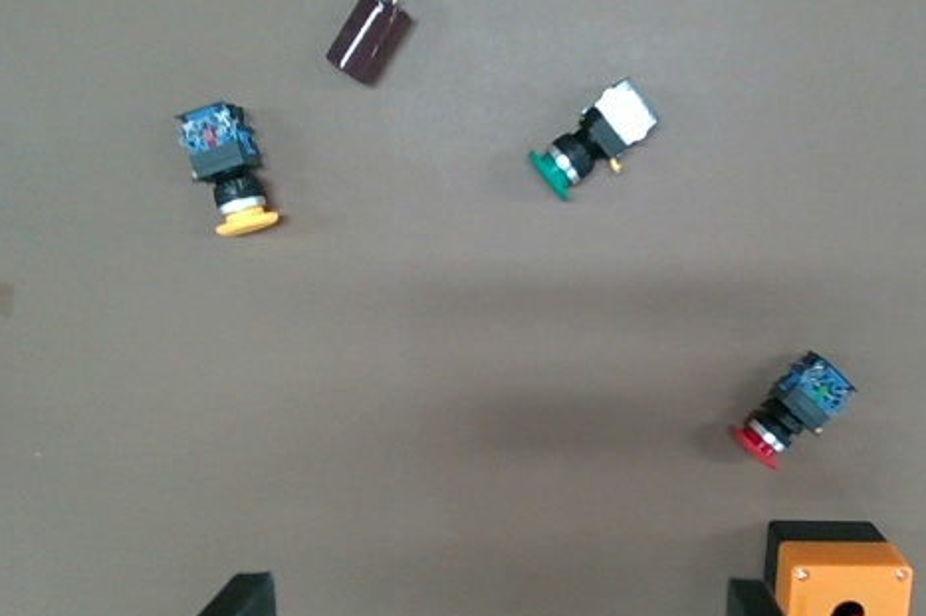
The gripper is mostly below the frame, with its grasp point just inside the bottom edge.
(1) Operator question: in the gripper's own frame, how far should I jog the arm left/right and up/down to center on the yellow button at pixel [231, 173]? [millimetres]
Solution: 191mm left, 112mm up
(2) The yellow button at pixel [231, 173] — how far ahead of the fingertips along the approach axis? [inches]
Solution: About 13.1in
